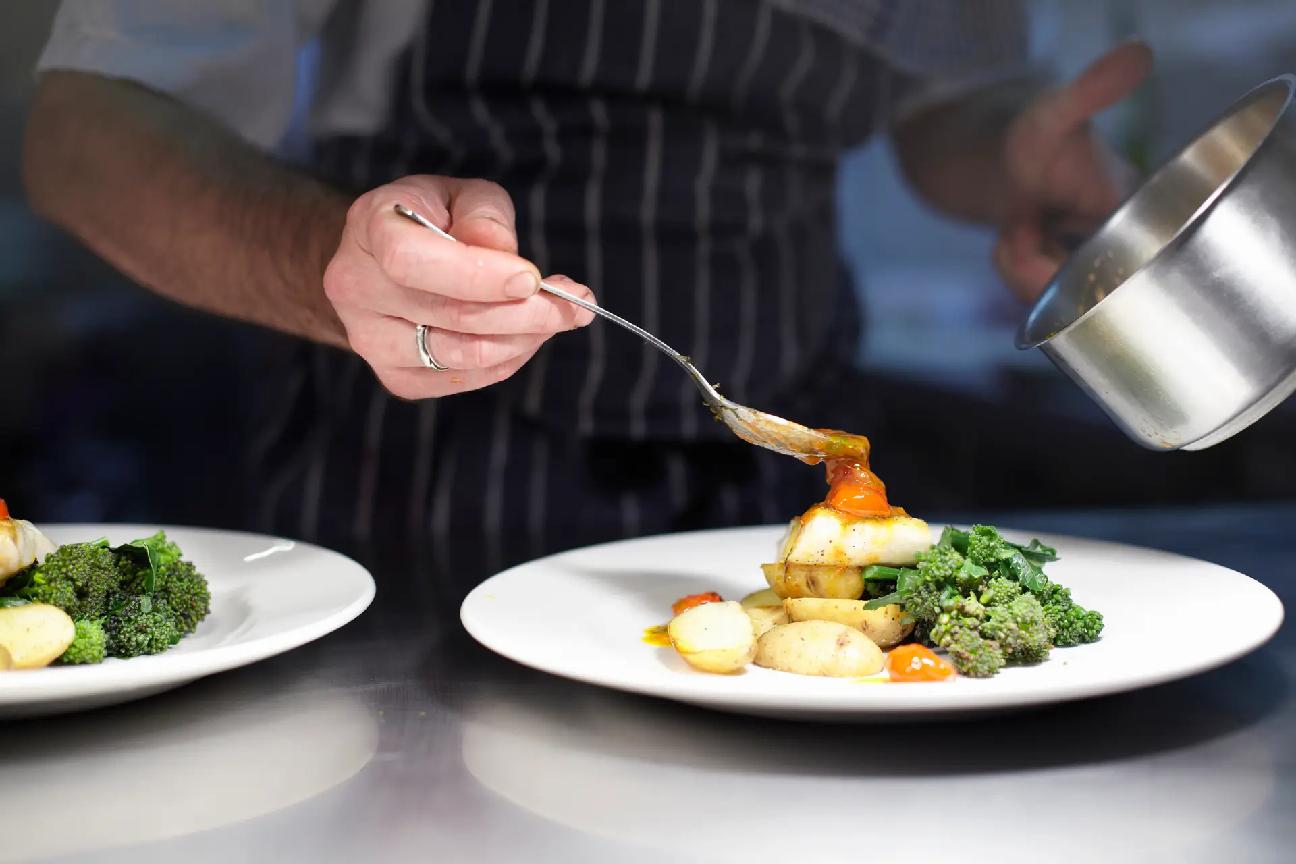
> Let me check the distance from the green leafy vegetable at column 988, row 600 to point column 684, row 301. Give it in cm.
Close to 34.9 cm.
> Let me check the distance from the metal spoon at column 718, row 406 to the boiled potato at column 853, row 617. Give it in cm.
Close to 10.5 cm.
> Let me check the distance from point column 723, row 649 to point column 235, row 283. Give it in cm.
Close to 36.4 cm.
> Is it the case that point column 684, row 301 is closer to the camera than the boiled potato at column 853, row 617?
No.
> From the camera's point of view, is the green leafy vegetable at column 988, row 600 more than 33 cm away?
Yes.
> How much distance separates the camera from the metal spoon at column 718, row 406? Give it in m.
It's roughly 0.705 m from the lens.
